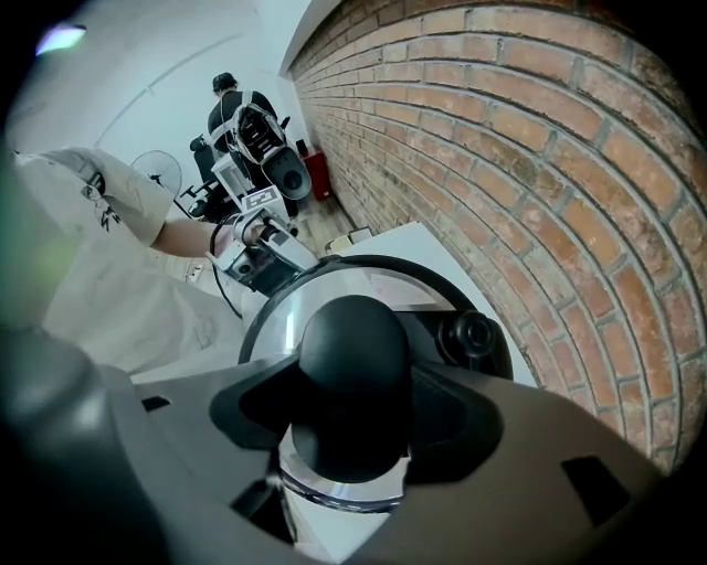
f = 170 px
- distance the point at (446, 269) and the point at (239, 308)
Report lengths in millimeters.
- The real-world distance between the point at (446, 269) and the point at (239, 308) is approximately 569 millimeters.
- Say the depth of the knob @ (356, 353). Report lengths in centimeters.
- The camera is separated from the knob @ (356, 353) by 8.9 centimeters.
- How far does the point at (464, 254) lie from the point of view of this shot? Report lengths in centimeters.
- The camera sees the point at (464, 254) at a depth of 39.2 centimeters.
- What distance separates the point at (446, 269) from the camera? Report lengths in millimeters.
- The depth of the point at (446, 269) is 401 millimeters.
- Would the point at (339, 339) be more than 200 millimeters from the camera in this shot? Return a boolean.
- False
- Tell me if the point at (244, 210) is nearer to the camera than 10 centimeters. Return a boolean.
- False
